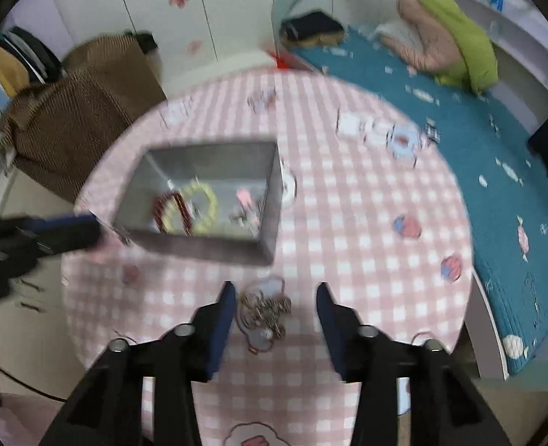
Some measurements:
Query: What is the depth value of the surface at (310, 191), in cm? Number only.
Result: 23.5
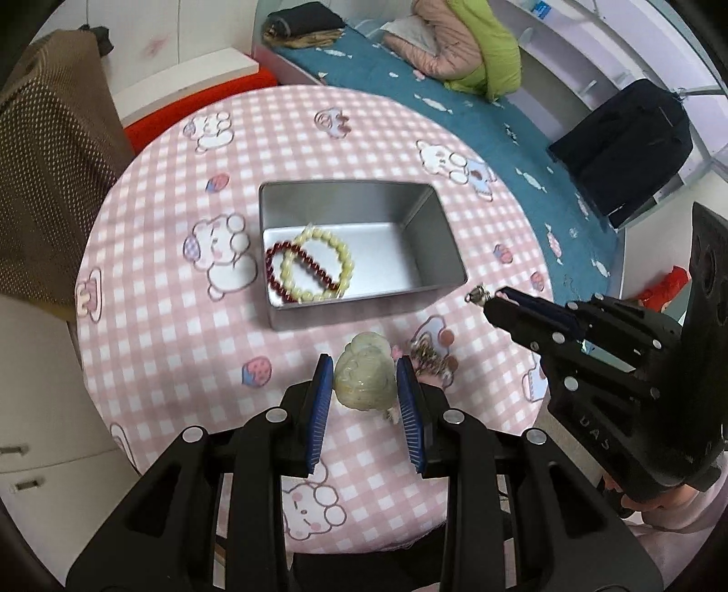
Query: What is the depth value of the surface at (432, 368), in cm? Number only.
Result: 23.5
